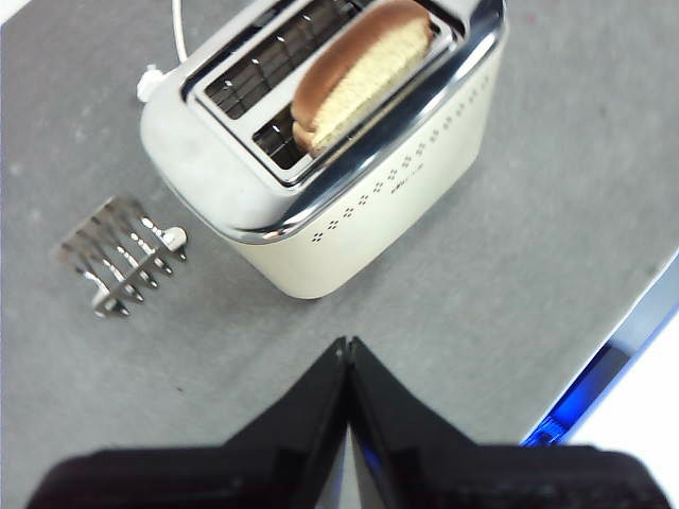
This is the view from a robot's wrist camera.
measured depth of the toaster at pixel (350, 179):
29.2 cm.
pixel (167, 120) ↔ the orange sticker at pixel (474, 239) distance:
Not in the image.
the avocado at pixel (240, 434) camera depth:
Not in view.
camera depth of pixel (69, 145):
55.3 cm.
